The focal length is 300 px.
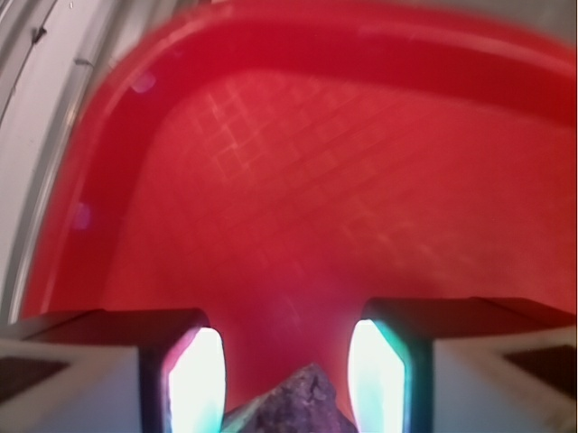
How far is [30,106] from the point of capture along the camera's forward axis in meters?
0.134

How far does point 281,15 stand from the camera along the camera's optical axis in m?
0.087

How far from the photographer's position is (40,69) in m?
0.135

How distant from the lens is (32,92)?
0.135m

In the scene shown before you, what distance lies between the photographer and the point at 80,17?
13.3 cm

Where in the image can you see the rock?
(302,400)

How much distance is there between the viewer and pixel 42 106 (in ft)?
0.431

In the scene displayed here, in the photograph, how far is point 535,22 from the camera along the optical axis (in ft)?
0.314

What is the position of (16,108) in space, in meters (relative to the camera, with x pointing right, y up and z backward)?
(-0.129, 0.056, -0.136)

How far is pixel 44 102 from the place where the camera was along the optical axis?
13.1cm
